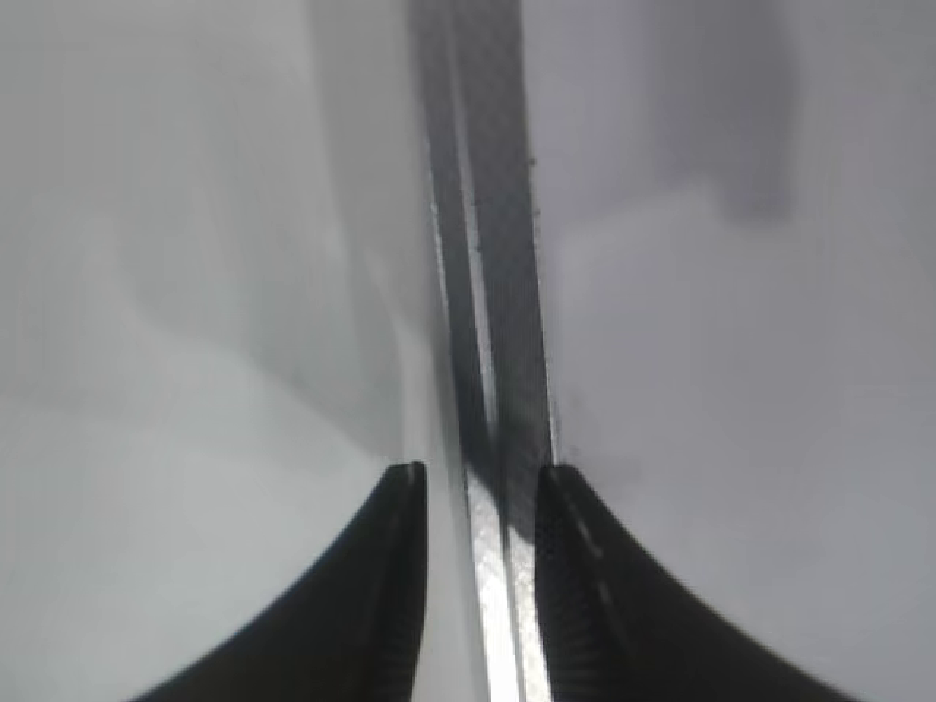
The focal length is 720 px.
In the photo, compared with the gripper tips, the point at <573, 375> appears higher.
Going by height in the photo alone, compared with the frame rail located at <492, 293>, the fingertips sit lower.
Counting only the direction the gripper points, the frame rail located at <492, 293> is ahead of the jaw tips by 0.8 in.
